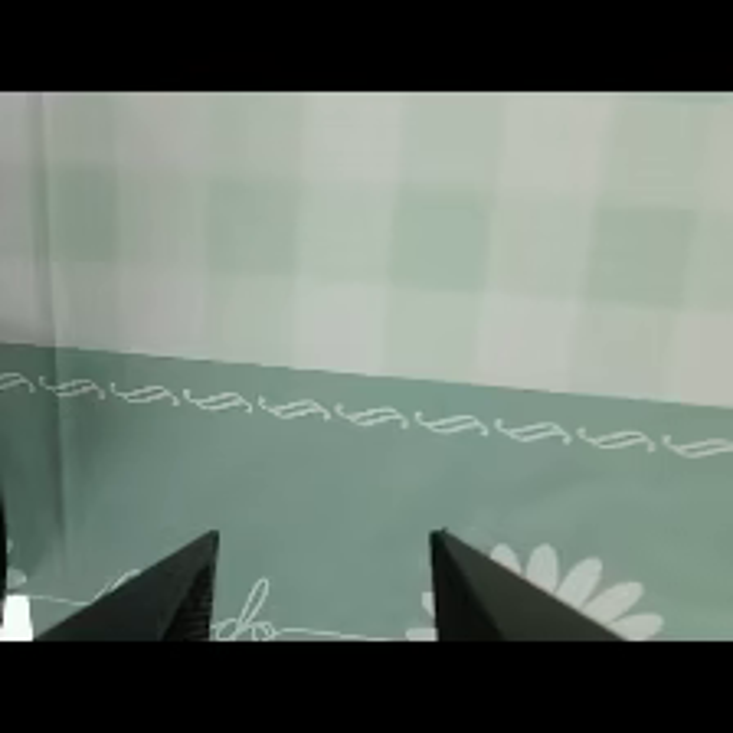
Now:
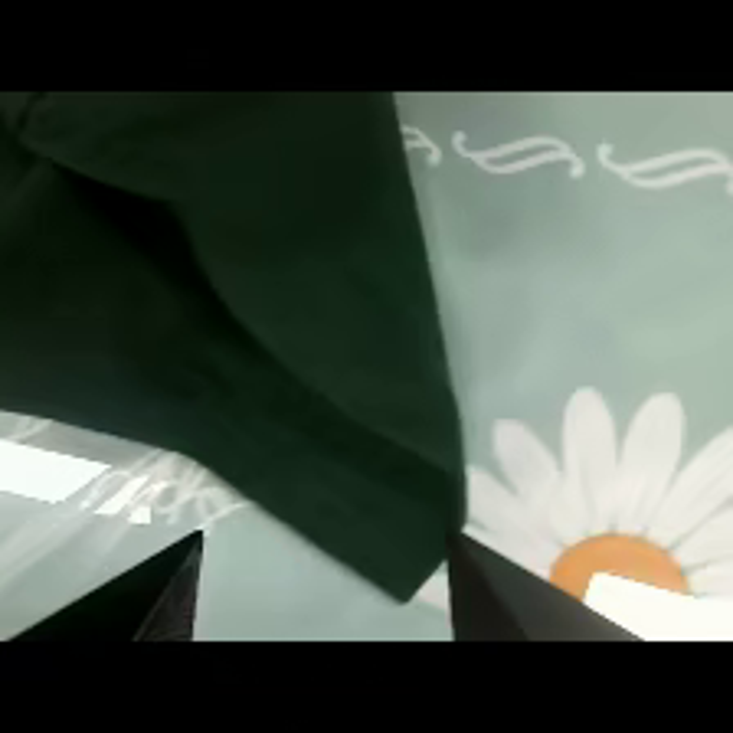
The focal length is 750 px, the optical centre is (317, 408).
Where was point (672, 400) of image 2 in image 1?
[546, 547]
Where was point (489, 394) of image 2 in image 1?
hidden
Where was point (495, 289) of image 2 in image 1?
[444, 488]
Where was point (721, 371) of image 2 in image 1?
[570, 529]
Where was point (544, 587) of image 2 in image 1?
on the gripper
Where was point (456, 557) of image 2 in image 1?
on the gripper
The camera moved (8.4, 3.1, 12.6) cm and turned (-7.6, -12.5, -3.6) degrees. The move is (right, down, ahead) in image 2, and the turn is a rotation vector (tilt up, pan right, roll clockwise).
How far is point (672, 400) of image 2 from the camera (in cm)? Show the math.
Match in image 1: (546, 547)
Lens distortion: small
With the camera's turn undone = (546, 547) rotated by (7.6, 12.5, 3.6) degrees = (728, 475)
Disparity in y = 475 - 400 = 75 px
Pixels from centre = 475 - 408 = 67 px
Depth = (focal length · move down - pixels from centre · move ahead) / disparity = (750 · 3.1 - 67 · 12.6) / 75 = (2325 - 844.2) / 75 = 1480.8 / 75 = 19.7 cm
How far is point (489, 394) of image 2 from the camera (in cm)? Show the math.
Match in image 1: hidden, so can't triangulate
Depth by eye ≈ 21.6 cm
